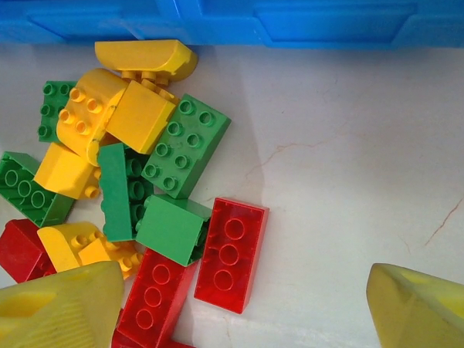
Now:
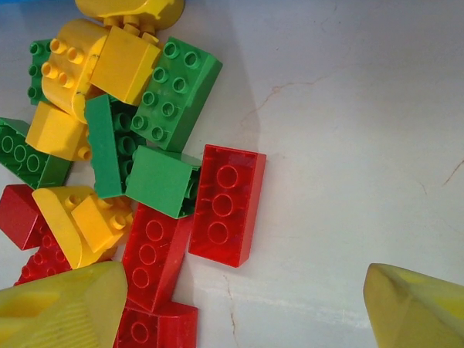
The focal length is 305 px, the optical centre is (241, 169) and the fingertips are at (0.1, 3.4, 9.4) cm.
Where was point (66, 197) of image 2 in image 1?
[72, 237]
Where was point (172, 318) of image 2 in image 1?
out of view
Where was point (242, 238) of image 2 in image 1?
[246, 286]
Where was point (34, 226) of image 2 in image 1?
[37, 263]
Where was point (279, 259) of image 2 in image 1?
[277, 304]
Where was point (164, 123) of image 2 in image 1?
[176, 174]
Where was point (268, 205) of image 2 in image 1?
[268, 254]
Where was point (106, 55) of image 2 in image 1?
[124, 108]
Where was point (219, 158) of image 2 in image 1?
[228, 211]
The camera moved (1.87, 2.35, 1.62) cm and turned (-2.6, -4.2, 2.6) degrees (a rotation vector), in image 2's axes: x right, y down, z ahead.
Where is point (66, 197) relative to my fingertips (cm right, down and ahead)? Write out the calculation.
Match in image 1: (72, 237)
Lens distortion: small
With the camera's turn undone = (72, 237) rotated by (2.6, 4.2, -2.6) degrees = (104, 227)
Disparity in x = 104 − 66 = 38 px
Pixels from centre = 104 − 241 = -137 px
Depth = (focal length × move right − pixels from centre × move ahead) ÷ disparity = (305 × 1.87 − (-137) × 1.62) ÷ 38 = (570.35 − (-221.94)) ÷ 38 = 792.29 ÷ 38 = 20.8 cm
Right of the camera ≈ -12.1 cm
Down from the camera ≈ 1.9 cm
From the fingertips = (right, down, depth) − fingertips = (-12.1, 1.9, 20.8) − (0.1, 3.4, 9.4) = (-12.2, -1.5, 11.4) cm
Between the fingers? no
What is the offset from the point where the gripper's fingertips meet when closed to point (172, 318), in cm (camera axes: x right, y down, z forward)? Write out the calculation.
Match in image 1: out of view, so can't triangulate
Estimated depth ≈ 18.1 cm
Right of the camera ≈ -4.2 cm
Down from the camera ≈ 9.0 cm
From the fingertips = (right, down, depth) − fingertips = (-4.2, 9.0, 18.1) − (0.1, 3.4, 9.4) = (-4.3, 5.6, 8.7) cm
Between the fingers? no
